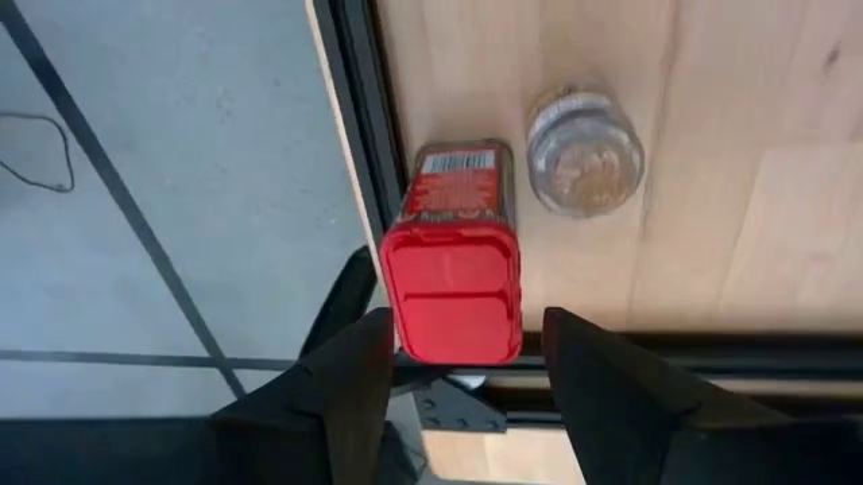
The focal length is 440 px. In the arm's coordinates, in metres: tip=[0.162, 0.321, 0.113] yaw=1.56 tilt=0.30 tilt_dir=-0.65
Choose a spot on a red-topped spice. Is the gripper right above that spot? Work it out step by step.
Red-topped spice: pixel (452, 256)
Where the gripper would land: (487, 247)
Error right in the image ≈ -0.011 m
Error up in the image ≈ -0.004 m
Image right, in the arm's axes = (cos(yaw), sin(yaw)) = (cos(1.56), sin(1.56)) = (0.011, 1.000)
Image up, in the arm's axes = (-sin(yaw), cos(yaw)) = (-1.000, 0.011)
Move = error right * image right + error up * image up = -0.011 * (0.011, 1.000) + (-0.004) * (-1.000, 0.011) = (0.004, -0.011) m
Goal = tip + move = (0.162, 0.321) + (0.004, -0.011) = (0.166, 0.310) m
Distance to move = sqrt(0.004^2 + (-0.011)^2) = 0.012 m
Lined up (within 0.02 m)? 0.012 < 0.02, so yes
